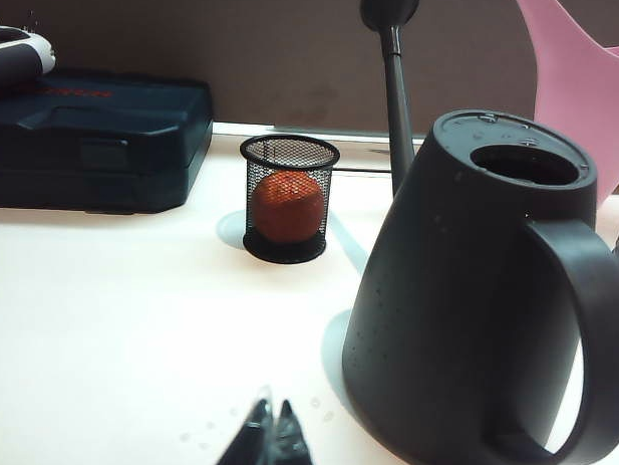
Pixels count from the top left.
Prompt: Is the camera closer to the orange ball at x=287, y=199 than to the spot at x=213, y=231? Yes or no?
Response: yes

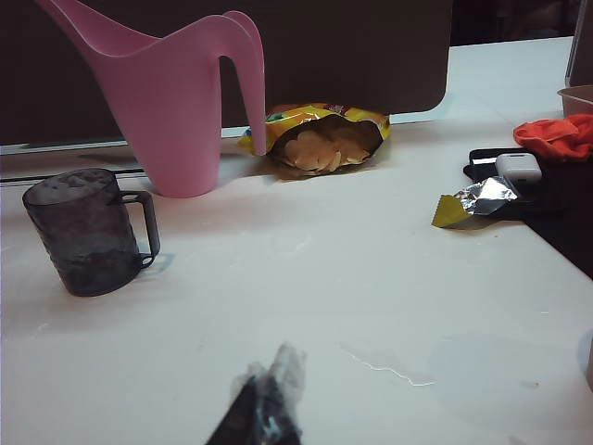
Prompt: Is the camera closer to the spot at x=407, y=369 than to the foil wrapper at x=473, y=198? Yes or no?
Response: yes

